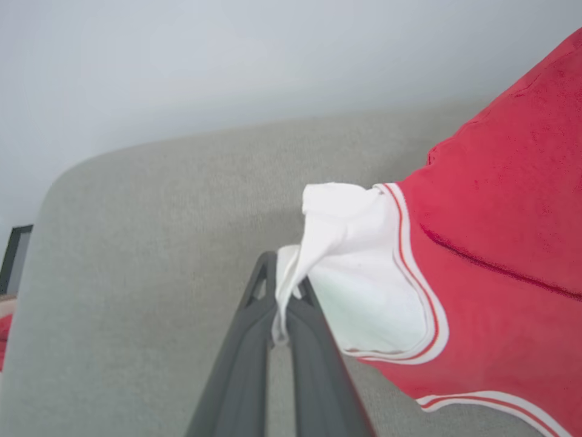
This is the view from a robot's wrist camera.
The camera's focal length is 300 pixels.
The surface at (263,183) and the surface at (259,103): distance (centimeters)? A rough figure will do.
23 cm
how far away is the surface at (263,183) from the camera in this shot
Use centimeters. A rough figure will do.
35 cm
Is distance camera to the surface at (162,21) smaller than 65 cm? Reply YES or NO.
YES
